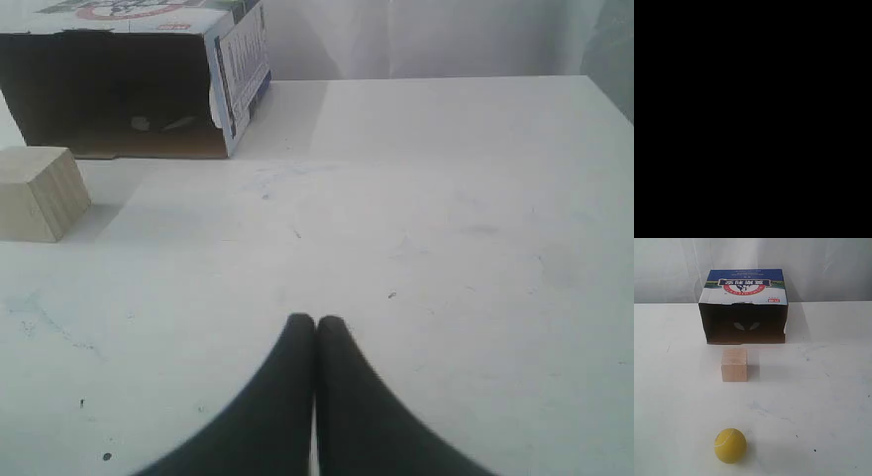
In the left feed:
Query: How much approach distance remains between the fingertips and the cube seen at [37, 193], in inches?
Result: The cube seen at [37, 193] is 11.2 inches ahead.
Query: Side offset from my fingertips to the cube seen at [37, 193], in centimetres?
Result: 22.3 centimetres to the left, approximately.
